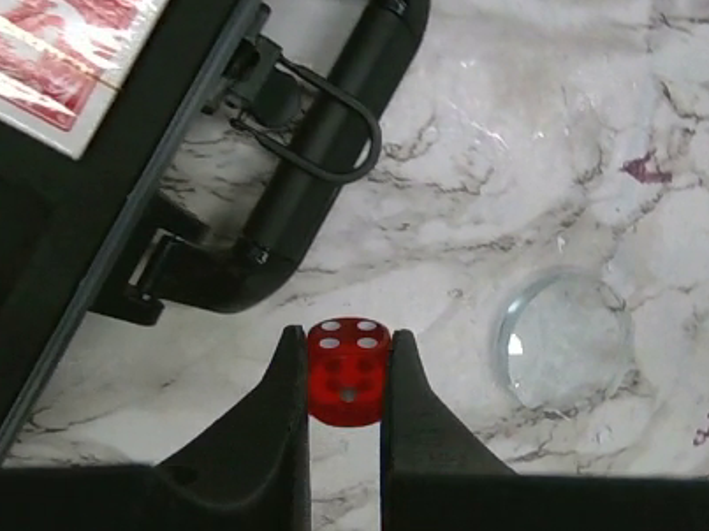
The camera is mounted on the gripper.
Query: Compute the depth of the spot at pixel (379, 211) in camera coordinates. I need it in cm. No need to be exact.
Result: About 26 cm
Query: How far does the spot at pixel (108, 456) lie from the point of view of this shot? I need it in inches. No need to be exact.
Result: About 10 in
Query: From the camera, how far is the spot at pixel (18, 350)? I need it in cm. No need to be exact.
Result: About 18 cm
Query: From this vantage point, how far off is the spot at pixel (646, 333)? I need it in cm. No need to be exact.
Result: About 31 cm
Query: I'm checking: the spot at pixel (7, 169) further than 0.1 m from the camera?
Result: Yes
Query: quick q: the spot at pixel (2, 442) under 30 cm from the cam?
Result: Yes
